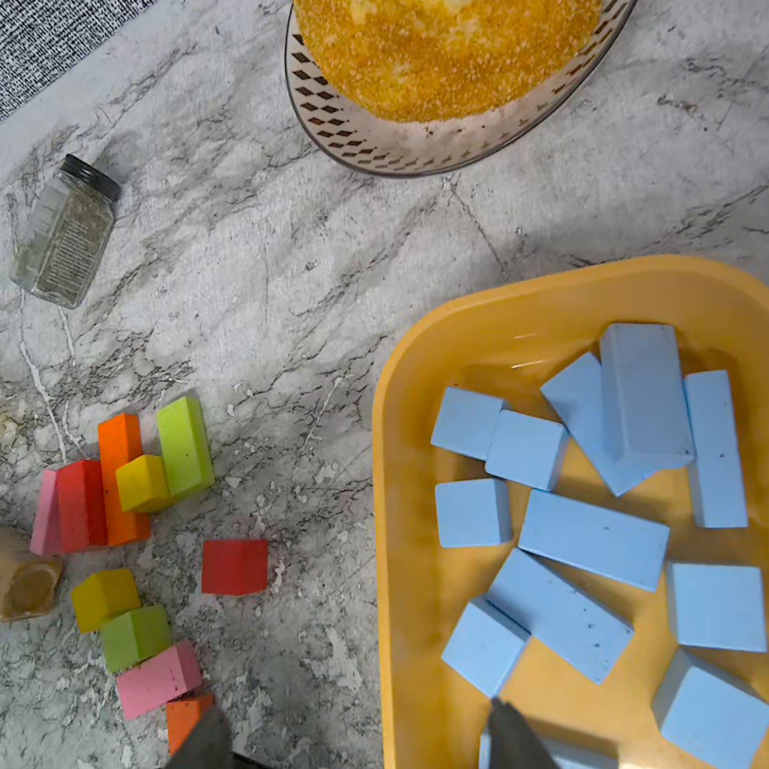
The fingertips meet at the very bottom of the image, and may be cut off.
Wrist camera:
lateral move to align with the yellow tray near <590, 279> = right 3.6 inches
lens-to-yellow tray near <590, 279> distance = 8.5 inches
